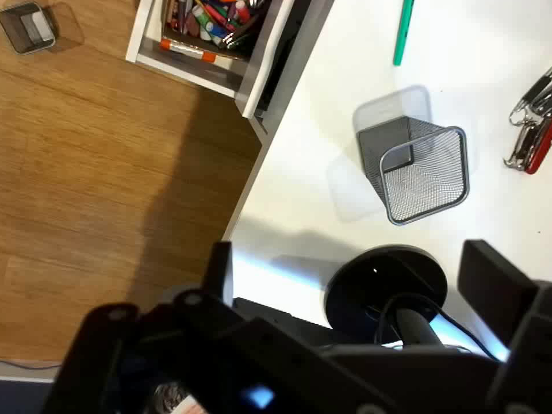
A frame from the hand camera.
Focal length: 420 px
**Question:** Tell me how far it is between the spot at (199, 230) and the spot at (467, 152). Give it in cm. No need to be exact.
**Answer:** 97cm

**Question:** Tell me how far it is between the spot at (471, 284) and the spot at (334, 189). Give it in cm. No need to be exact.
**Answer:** 43cm

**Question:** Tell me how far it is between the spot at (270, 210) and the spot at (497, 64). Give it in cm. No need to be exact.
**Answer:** 34cm

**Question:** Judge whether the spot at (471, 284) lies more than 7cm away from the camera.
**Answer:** Yes

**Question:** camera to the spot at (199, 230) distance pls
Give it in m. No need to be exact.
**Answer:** 1.40m

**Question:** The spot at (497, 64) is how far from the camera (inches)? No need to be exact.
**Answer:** 21in

